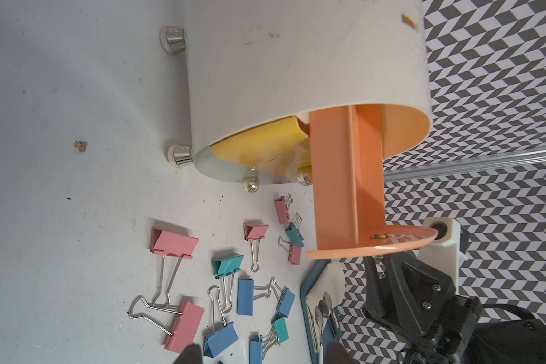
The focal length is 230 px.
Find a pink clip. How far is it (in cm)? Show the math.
Position in the image: (169, 243)
Edge pixels: (151, 240), (194, 248)
Span in pixels = √((194 - 151)² + (248 - 240)²) = 44 px
Real span ≈ 5.4 cm
Distance = focal length × real span / span in pixels = 230 × 5.4 / 44 = 28.2 cm
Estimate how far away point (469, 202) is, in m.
0.73
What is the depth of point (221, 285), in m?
0.35
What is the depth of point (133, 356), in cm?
23.5
